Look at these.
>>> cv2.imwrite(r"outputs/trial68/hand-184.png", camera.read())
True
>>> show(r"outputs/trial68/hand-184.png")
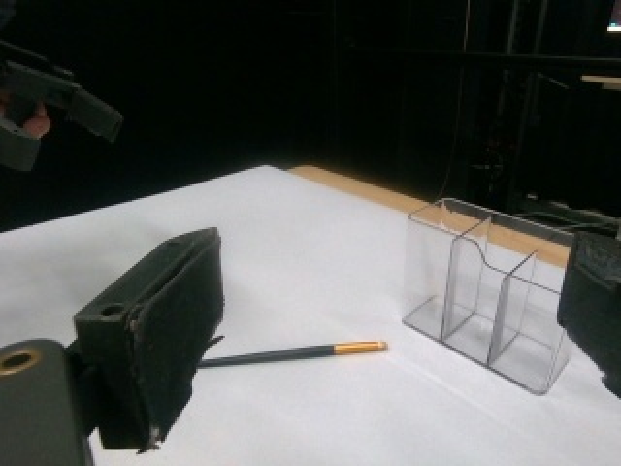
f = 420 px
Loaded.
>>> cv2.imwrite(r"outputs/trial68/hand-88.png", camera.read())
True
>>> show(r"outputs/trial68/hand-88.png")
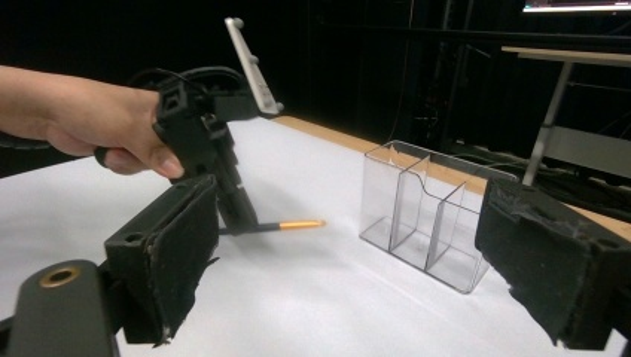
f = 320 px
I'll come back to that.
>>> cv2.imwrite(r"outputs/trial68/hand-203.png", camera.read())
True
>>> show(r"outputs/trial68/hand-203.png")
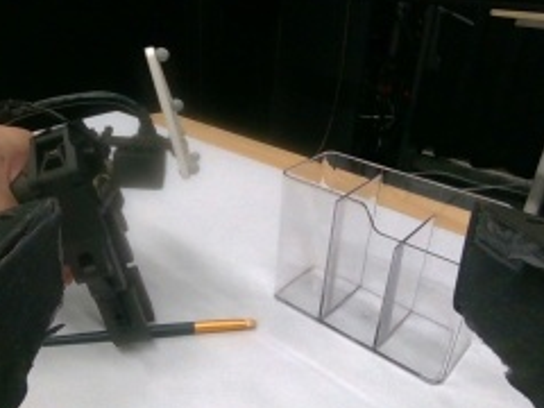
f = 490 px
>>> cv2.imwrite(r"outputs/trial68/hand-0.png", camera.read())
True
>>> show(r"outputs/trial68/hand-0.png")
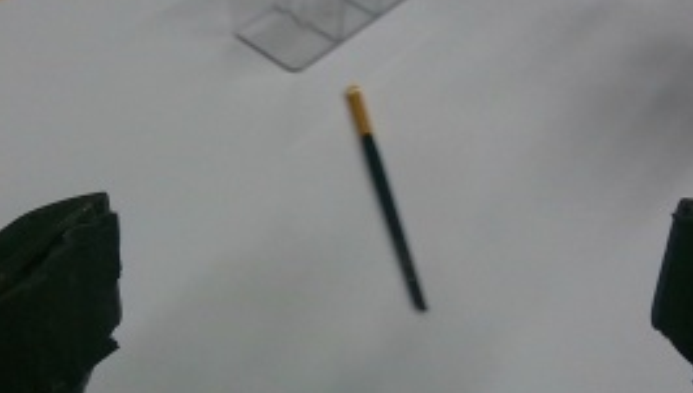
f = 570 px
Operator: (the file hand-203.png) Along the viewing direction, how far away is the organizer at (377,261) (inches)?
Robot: about 12.1 inches
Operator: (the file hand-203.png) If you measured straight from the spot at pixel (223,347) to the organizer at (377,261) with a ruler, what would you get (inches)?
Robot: about 4.5 inches
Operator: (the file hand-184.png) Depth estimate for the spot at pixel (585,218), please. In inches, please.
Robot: about 75.4 inches
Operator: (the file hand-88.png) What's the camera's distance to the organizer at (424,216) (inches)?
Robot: about 11.7 inches
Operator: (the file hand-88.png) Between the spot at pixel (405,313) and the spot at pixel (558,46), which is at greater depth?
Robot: the spot at pixel (558,46)
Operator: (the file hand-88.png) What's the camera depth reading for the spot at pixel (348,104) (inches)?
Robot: about 63.0 inches
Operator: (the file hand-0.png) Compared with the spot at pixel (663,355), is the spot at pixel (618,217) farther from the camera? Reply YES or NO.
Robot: YES
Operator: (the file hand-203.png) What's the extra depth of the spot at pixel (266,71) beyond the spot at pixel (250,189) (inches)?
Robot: about 40.4 inches
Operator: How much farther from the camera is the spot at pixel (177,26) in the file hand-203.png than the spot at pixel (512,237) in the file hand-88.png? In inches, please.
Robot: 60.1 inches
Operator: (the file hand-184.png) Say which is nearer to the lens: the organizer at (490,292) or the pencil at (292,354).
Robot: the organizer
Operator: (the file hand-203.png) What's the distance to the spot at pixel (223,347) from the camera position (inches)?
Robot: about 12.7 inches
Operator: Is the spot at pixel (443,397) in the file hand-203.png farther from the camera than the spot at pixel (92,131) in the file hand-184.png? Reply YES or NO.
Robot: NO
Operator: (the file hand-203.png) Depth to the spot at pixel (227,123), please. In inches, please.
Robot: about 68.6 inches
